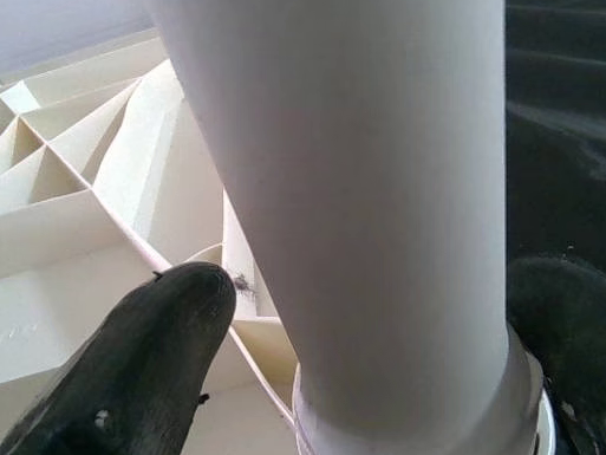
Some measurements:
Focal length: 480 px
Input: I'm checking: pixel (592,287) further than 10 cm from the camera?
1) No
2) Yes
Output: 1)
Input: Where along the depth axis is pixel (444,290), counting from the camera?
1) 6.0 cm
2) 2.7 cm
3) 13.3 cm
4) 29.2 cm
Output: 1)
Input: Quick one: depth of the leg at (366,192)?
1) 1.1 cm
2) 11.5 cm
3) 5.3 cm
4) 2.4 cm
Output: 3)
Input: How far does the leg at (366,192) sit from pixel (347,408)?
1) 3.7 cm
2) 5.4 cm
Output: 1)
Input: Could you estimate how far pixel (347,408) is from the camera?
1) 10.8 cm
2) 16.1 cm
3) 7.3 cm
4) 23.9 cm
Output: 3)
Input: Please tell me whether pixel (419,122) or pixel (533,423) is farther from the camera.
1) pixel (419,122)
2) pixel (533,423)
Output: 2)
Input: From the camera, how far is pixel (109,327)?
1) 4.9 cm
2) 11.3 cm
3) 7.5 cm
Output: 3)
Input: Are the camera and pixel (124,356) separated by more than 20 cm?
1) Yes
2) No
Output: 2)
